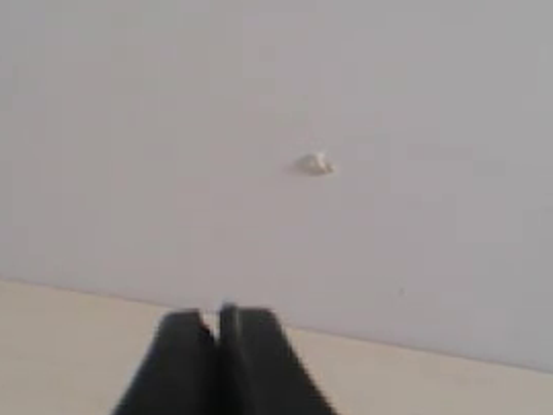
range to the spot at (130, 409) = 9 cm
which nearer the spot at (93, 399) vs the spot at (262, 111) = the spot at (93, 399)
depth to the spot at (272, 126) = 77 cm
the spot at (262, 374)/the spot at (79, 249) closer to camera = the spot at (262, 374)
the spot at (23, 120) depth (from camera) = 76 cm
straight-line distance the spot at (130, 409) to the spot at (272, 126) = 68 cm
